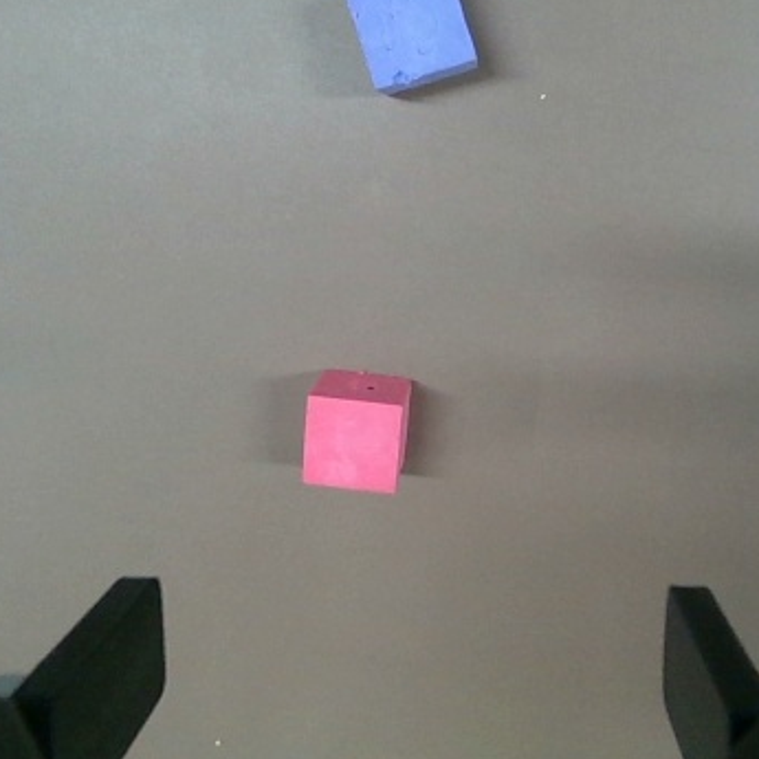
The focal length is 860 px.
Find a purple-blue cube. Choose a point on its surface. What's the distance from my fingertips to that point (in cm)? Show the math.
Where the fingertips would meet: at (415, 633), depth ≈ 16.4 cm
Purple-blue cube: at (412, 25), depth ≈ 48.3 cm
Ahead = object depth − fingertip depth = 48.3 − 16.4 = 31.9 cm
Right of the fingertips ≈ -2.2 cm
Down from the fingertips ≈ -22.4 cm
Distance = √(ahead² + right² + down²) = √(31.9² + (-2.2)² + (-22.4)²) = 39.0 cm
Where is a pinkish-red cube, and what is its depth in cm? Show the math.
Position in the image: (357, 432)
Edges: (348, 490), (362, 372)
Size in the image = √((362 − 348)² + (490 − 372)²) = 119 px
Real size ≈ 7.8 cm
Depth = focal length × real size ÷ size in the image = 860 × 7.8 ÷ 119 = 56.4 cm
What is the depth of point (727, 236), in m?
0.559
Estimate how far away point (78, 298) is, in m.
0.576
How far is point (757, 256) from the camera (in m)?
0.561
